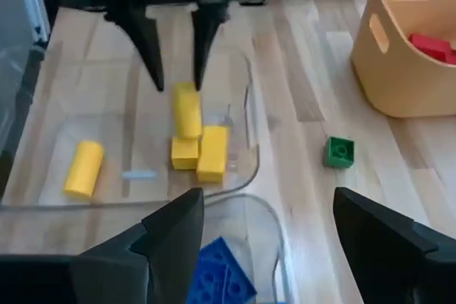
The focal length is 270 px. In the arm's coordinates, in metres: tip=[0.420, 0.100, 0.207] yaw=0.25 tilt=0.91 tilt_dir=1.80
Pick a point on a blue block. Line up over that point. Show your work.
Blue block: at (239, 290)
Where the gripper would land: (246, 272)
Error right in the image ~ -0.008 m
Error up in the image ~ -0.020 m
Image right, in the arm's axes = (cos(yaw), sin(yaw)) = (cos(0.25), sin(0.25)) = (0.969, 0.247)
Image up, in the arm's axes = (-sin(yaw), cos(yaw)) = (-0.247, 0.969)
Move = error right * image right + error up * image up = -0.008 * (0.969, 0.247) + (-0.020) * (-0.247, 0.969) = (-0.003, -0.021) m
Goal = tip + move = (0.420, 0.100) + (-0.003, -0.021) = (0.417, 0.079) m
Length of the move = sqrt((-0.003)**2 + (-0.021)**2) = 0.021 m
Already lined up (within 0.02 m)? 0.021 >= 0.02, so no
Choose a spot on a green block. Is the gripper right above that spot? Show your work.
Green block: at (338, 157)
Where the gripper would land: (246, 272)
Error right in the image ~ 0.113 m
Error up in the image ~ 0.130 m
Image right, in the arm's axes = (cos(yaw), sin(yaw)) = (cos(0.25), sin(0.25)) = (0.969, 0.247)
Image up, in the arm's axes = (-sin(yaw), cos(yaw)) = (-0.247, 0.969)
Move = error right * image right + error up * image up = 0.113 * (0.969, 0.247) + 0.130 * (-0.247, 0.969) = (0.077, 0.154) m
Goal = tip + move = (0.420, 0.100) + (0.077, 0.154) = (0.497, 0.254) m
Length of the move = sqrt(0.077**2 + 0.154**2) = 0.172 m
Lined up (within 0.02 m)? 0.172 >= 0.02, so no
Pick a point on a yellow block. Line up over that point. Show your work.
Yellow block: at (79, 186)
Where the gripper would land: (246, 272)
Error right in the image ~ -0.180 m
Error up in the image ~ 0.079 m
Image right, in the arm's axes = (cos(yaw), sin(yaw)) = (cos(0.25), sin(0.25)) = (0.969, 0.247)
Image up, in the arm's axes = (-sin(yaw), cos(yaw)) = (-0.247, 0.969)
Move = error right * image right + error up * image up = -0.180 * (0.969, 0.247) + 0.079 * (-0.247, 0.969) = (-0.194, 0.032) m
Goal = tip + move = (0.420, 0.100) + (-0.194, 0.032) = (0.226, 0.132) m
Length of the move = sqrt((-0.194)**2 + 0.032**2) = 0.197 m
Already lined up (within 0.02 m)? 0.197 >= 0.02, so no
